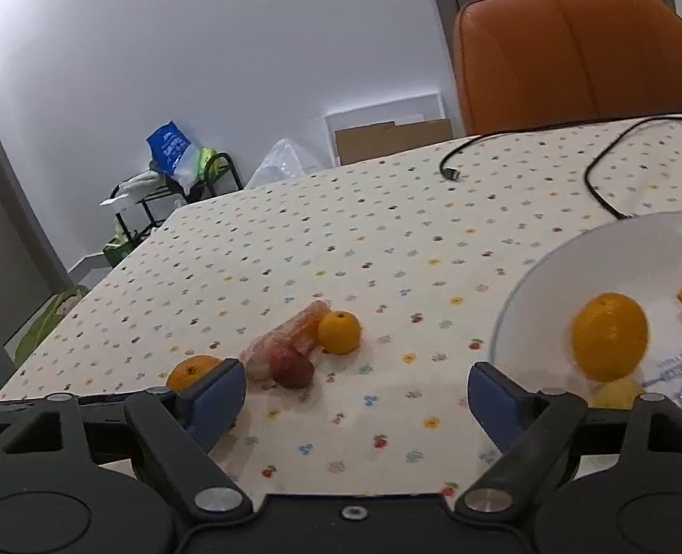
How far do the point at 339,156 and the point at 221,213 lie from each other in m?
1.267

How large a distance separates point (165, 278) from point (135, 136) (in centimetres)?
186.5

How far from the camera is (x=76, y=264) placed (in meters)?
2.560

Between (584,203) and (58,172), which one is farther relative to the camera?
(58,172)

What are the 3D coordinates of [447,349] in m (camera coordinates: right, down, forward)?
(0.057, 0.039, 0.240)

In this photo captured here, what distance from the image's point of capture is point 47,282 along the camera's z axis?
2455 millimetres

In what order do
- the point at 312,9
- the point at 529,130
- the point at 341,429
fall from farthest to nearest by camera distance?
the point at 312,9 → the point at 529,130 → the point at 341,429

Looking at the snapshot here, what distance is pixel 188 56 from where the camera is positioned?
1688mm

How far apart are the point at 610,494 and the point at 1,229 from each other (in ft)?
9.620

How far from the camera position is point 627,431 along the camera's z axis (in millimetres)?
70

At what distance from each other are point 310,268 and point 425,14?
1.423 meters

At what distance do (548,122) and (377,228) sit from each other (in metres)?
0.336

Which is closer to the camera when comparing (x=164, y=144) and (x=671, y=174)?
(x=671, y=174)

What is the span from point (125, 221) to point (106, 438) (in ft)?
7.494

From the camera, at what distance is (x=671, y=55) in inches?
19.45

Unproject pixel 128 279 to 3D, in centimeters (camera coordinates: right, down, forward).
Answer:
(-22.9, 0.4, 45.8)

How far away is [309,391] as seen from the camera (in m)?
0.248

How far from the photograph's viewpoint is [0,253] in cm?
214.0

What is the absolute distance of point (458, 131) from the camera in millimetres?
1593

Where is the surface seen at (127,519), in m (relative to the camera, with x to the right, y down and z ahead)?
(-0.028, 0.032, 0.050)

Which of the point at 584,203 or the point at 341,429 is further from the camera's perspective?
the point at 584,203

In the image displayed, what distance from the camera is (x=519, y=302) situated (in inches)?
7.85

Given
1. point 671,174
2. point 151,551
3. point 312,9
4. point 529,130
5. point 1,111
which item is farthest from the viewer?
point 1,111
